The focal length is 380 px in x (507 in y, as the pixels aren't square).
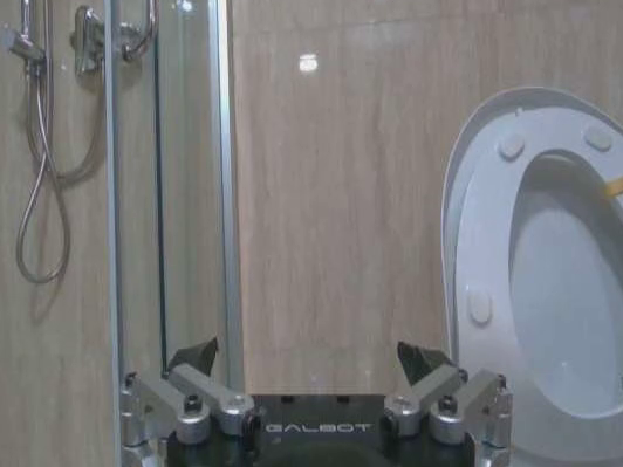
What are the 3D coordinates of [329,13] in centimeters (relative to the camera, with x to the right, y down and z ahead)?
(4.2, -41.6, 95.2)

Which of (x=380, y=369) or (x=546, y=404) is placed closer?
(x=546, y=404)

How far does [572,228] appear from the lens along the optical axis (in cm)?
65.4

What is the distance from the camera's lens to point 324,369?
897 mm

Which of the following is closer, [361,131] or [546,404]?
[546,404]

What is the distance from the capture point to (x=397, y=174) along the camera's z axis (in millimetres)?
934

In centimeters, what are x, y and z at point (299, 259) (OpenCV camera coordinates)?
(-3.4, 4.6, 91.7)

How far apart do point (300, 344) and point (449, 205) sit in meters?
0.44

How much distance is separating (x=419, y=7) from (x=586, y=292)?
0.61 metres

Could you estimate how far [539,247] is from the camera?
0.65 m

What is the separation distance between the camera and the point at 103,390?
34.28 inches

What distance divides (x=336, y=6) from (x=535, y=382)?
0.76 metres

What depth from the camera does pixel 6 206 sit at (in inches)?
35.45

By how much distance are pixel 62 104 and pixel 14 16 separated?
225mm

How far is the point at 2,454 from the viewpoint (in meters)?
0.87

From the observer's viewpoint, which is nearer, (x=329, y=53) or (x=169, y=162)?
(x=169, y=162)

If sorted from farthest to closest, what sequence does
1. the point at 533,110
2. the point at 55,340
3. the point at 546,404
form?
the point at 55,340 > the point at 533,110 > the point at 546,404

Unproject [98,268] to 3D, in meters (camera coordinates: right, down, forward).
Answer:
(-0.517, 0.063, 0.889)

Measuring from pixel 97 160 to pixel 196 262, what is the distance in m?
0.37

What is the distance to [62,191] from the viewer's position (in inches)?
35.41

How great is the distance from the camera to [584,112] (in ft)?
2.17

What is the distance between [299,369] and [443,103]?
597mm

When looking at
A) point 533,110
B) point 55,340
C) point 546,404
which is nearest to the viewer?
point 546,404
